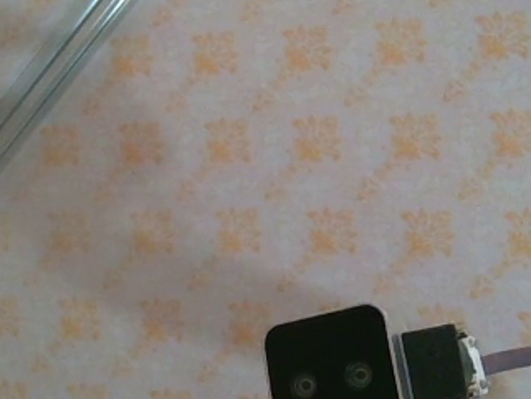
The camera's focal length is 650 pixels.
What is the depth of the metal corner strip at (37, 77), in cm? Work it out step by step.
Actual size ≈ 4.3 cm
Edge pixels: (26, 68), (59, 95)
Size in pixels = √((59 - 26)² + (95 - 68)²) = 43 px
Depth = focal length × actual size / size in pixels = 650 × 4.3 / 43 = 65.0 cm
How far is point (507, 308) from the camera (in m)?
0.609
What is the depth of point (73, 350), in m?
0.700
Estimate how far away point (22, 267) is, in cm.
71.5
